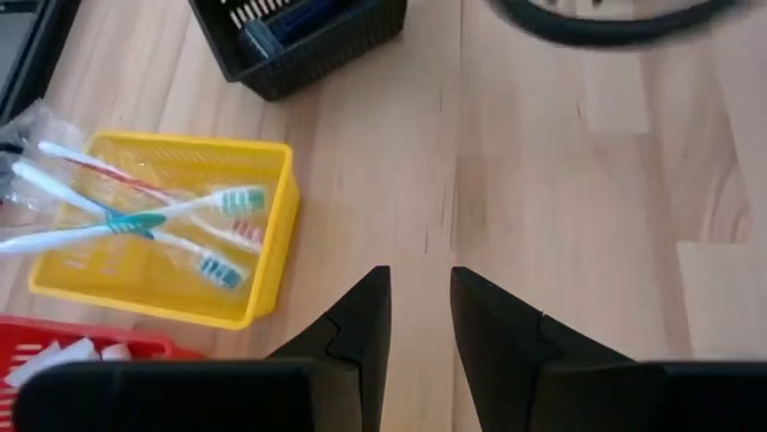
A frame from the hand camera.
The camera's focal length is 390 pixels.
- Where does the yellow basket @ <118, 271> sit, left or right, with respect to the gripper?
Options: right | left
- left
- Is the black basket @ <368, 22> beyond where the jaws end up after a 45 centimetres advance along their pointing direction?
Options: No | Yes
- No
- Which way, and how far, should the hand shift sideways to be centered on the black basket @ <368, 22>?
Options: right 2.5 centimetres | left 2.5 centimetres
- left 2.5 centimetres
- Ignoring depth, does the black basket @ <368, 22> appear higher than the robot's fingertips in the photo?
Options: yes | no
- yes
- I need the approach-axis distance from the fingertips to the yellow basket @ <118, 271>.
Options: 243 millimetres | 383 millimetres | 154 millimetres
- 154 millimetres
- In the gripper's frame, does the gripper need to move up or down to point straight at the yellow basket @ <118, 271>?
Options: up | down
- down
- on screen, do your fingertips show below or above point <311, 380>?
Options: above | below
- above
